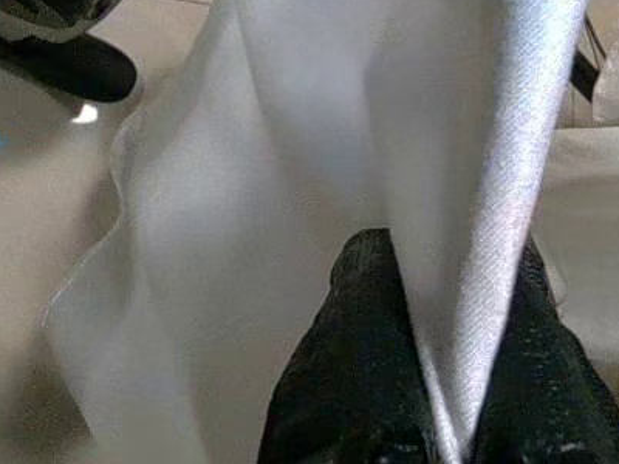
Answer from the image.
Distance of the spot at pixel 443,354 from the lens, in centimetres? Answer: About 6.2 centimetres.
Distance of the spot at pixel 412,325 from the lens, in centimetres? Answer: About 6.5 centimetres.
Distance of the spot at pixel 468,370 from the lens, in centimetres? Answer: About 6.1 centimetres.
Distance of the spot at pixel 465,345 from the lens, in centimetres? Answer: About 6.1 centimetres.
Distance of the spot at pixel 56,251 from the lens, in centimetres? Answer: About 69.0 centimetres.
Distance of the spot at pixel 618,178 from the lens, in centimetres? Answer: About 69.5 centimetres.
